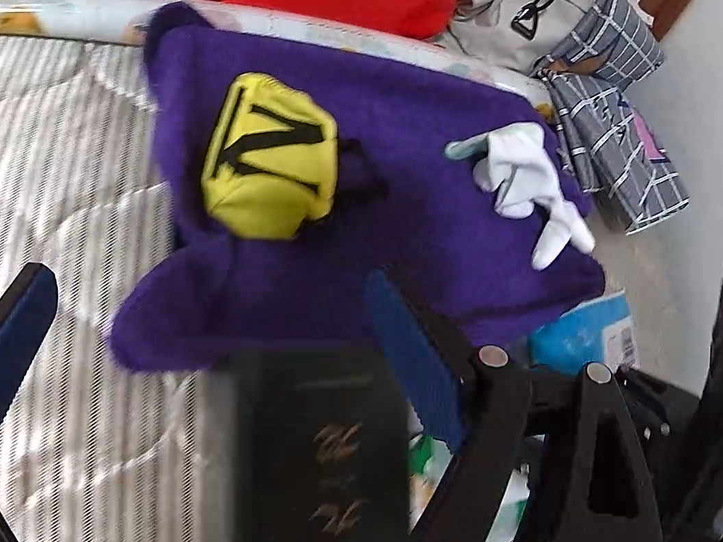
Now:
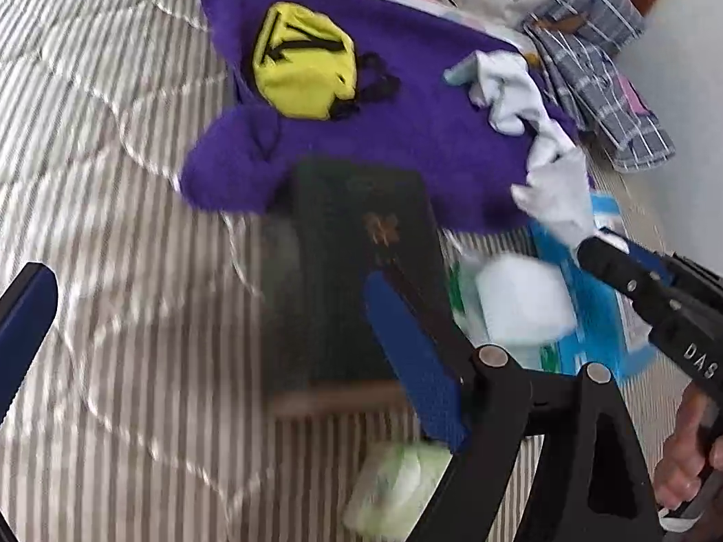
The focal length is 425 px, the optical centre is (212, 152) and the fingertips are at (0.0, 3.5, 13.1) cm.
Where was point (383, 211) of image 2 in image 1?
[342, 421]
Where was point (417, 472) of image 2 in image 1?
out of view
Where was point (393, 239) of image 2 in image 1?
[348, 451]
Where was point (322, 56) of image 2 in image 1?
[294, 155]
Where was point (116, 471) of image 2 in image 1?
out of view
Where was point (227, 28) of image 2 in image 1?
[171, 127]
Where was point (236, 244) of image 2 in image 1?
[177, 407]
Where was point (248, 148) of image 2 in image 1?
[189, 305]
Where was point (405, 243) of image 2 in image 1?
[364, 451]
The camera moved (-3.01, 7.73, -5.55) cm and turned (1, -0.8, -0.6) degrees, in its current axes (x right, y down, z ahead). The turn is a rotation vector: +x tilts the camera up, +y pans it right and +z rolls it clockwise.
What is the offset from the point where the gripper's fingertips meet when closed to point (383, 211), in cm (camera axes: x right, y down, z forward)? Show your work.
Same point in image 1: (342, 421)
Lens distortion: too large to triangulate
Depth ≈ 18.8 cm
Right of the camera ≈ 8.1 cm
Down from the camera ≈ 2.8 cm
Offset = (right, down, depth) - fingertips = (8.1, 2.8, 18.8) - (0.0, 3.5, 13.1) = (8.1, -0.7, 5.7) cm
If I closed now, would that point be between the fingertips? no
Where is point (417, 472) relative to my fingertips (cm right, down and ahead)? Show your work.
Same point in image 1: out of view, so can't triangulate
Depth ≈ 14.6 cm
Right of the camera ≈ 10.1 cm
Down from the camera ≈ 15.8 cm
Offset = (right, down, depth) - fingertips = (10.1, 15.8, 14.6) - (0.0, 3.5, 13.1) = (10.1, 12.3, 1.5) cm
If I closed now, would that point be between the fingertips? no
